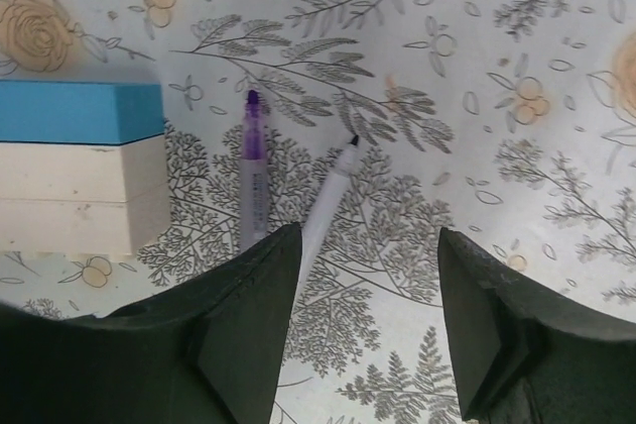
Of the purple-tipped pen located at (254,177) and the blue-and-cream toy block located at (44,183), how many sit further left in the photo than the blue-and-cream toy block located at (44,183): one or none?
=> none
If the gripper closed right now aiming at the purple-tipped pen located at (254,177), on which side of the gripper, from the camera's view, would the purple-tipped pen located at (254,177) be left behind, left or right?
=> left
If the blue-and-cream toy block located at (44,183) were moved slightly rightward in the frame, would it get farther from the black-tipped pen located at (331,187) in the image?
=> no
